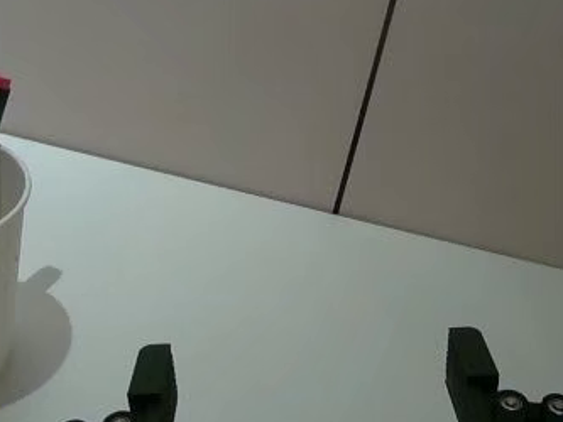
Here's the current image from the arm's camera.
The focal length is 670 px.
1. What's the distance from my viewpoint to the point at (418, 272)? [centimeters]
~48.7 cm
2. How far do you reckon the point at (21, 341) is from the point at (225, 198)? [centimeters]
~19.1 cm
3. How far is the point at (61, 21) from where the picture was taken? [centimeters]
~46.7 cm
